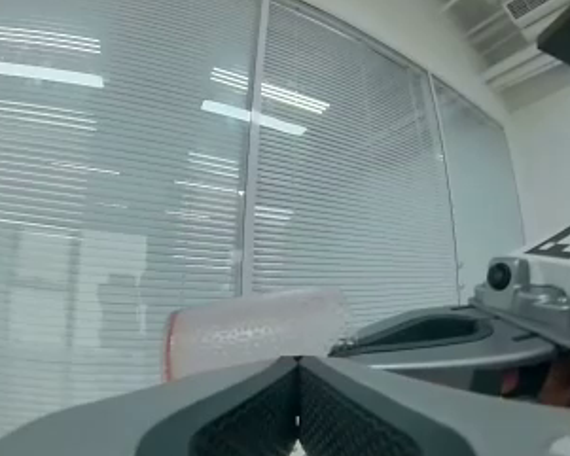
please estimate depth for the blinds seen at (78, 176)
=> About 67.6 cm.
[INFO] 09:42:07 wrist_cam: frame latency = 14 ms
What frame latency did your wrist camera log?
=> 14 ms
Is the spot at (188, 173) less than 200 cm out from the lens? True or false?
=> True.
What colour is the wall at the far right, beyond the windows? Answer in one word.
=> White
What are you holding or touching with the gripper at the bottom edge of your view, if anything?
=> Nothing is visibly held between the fingers of my gripper at the bottom edge.
What depth would a depth sensor at the camera report for the spot at (178, 252)?
=> About 76.5 cm.
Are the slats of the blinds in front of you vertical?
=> No, the slats are horizontal.
